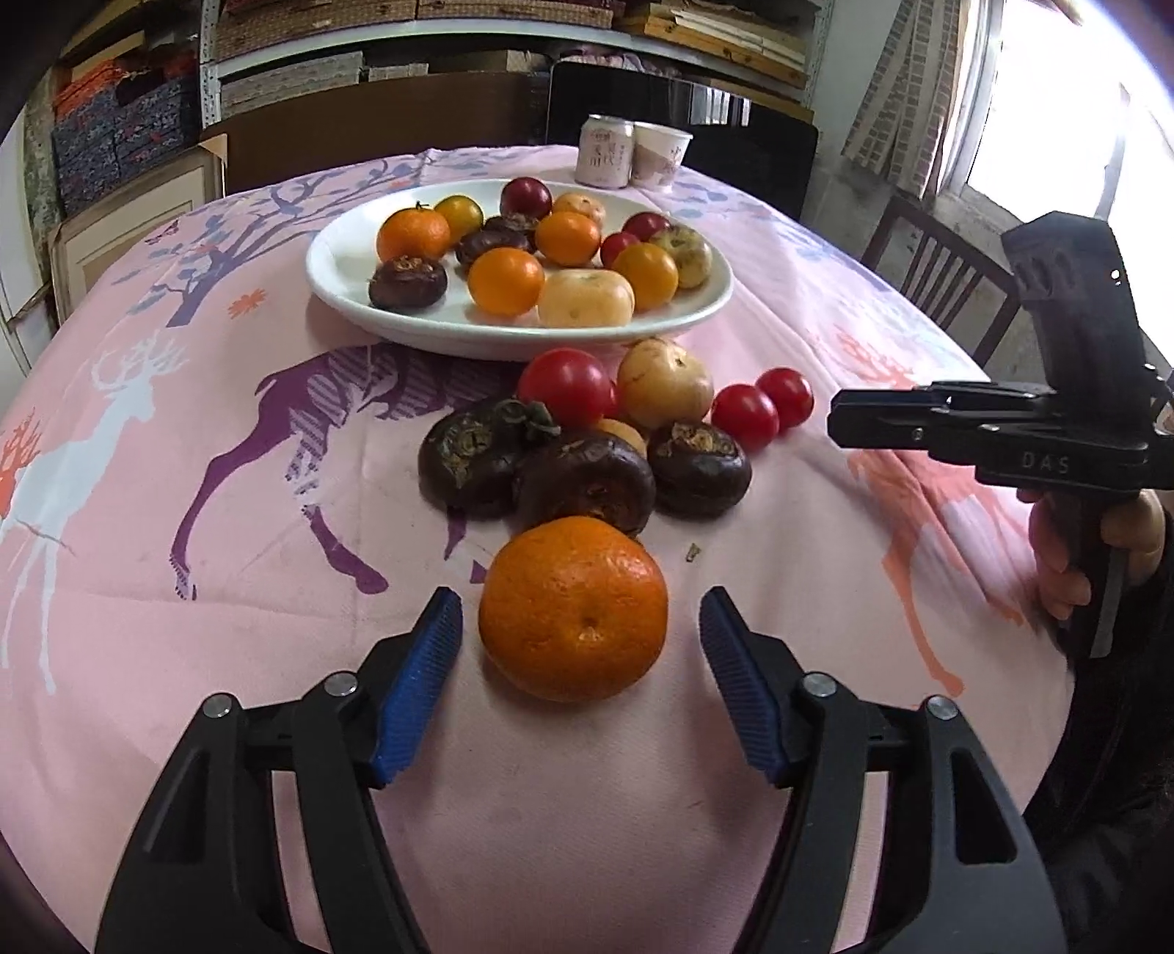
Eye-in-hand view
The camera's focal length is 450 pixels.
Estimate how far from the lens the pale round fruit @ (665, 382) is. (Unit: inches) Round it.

7in

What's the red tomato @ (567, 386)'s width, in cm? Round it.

3cm

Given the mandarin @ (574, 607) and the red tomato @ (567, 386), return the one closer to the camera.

the mandarin

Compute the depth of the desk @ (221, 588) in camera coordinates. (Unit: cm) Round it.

12cm

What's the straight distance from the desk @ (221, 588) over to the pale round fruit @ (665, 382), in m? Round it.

0.18m

